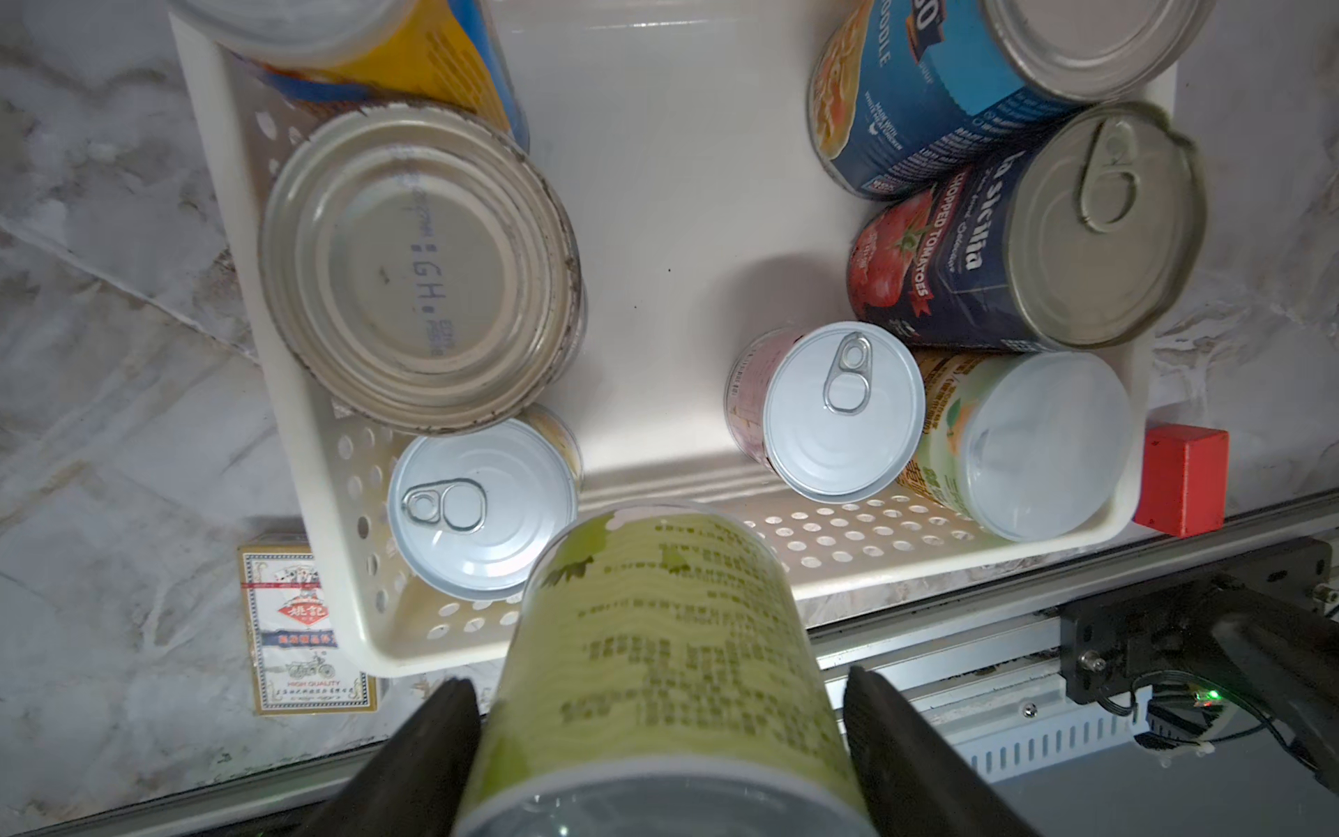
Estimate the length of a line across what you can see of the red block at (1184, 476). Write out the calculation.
Actual size ≈ 6.3 cm
Edge pixels: (1176, 537), (1191, 426)
Size in pixels = sqrt((1191 - 1176)^2 + (537 - 426)^2) = 112 px
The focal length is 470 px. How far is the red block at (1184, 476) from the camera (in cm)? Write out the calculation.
Distance = focal length * actual size / size in pixels = 470 * 6.3 / 112 = 26.4 cm
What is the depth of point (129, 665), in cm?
24.3
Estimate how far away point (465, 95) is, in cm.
13.3
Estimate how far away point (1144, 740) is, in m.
0.347
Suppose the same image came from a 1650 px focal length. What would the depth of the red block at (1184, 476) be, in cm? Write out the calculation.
Distance = focal length * actual size / size in pixels = 1650 * 6.3 / 112 = 92.8 cm
